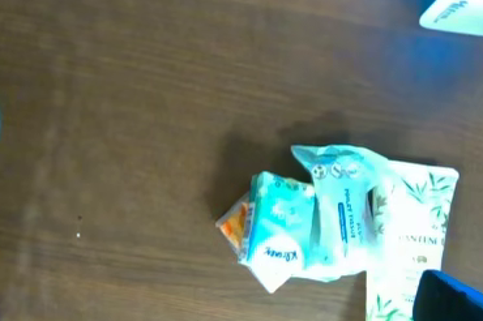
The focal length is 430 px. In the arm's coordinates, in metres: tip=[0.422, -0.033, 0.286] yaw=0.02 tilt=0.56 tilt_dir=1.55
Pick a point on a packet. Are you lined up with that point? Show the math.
Packet: at (345, 167)
Going straight down, the gripper lands at: (199, 218)
Gap right in the picture ≈ 0.121 m
Gap up in the picture ≈ 0.045 m
Picture right, in the arm's axes = (cos(yaw), sin(yaw)) = (cos(0.02), sin(0.02)) = (1.000, 0.020)
Picture up, in the arm's axes = (-sin(yaw), cos(yaw)) = (-0.020, 1.000)
Move = gap right × picture right + gap up × picture up = 0.121 × (1.000, 0.020) + 0.045 × (-0.020, 1.000) = (0.120, 0.047) m
Target = tip + move = (0.422, -0.033) + (0.120, 0.047) = (0.542, 0.014) m
Length of the move = √(0.120² + 0.047²) = 0.129 m
Lined up (within 0.02 m)? 0.129 ≥ 0.02, so no
